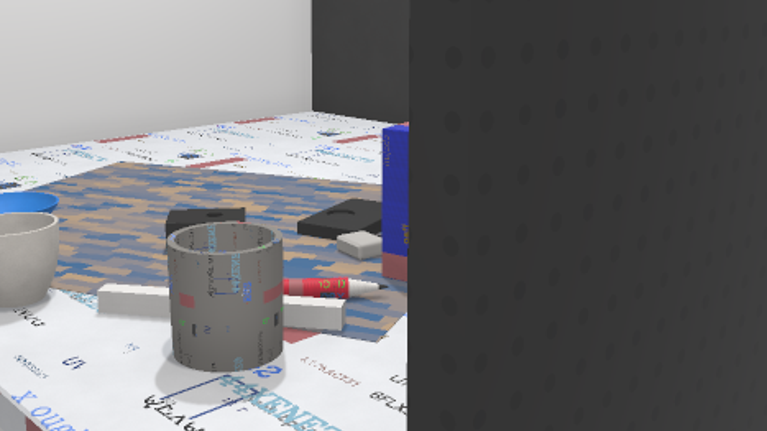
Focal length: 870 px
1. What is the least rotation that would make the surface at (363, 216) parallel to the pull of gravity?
Around 90 deg.
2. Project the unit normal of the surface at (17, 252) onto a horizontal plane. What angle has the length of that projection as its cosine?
Around 3 deg.
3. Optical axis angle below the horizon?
Around 15 deg.
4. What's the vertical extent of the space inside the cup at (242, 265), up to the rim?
Around 3 inches.
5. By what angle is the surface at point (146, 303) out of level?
Around 89 deg.
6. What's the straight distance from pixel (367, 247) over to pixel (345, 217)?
Around 4 inches.
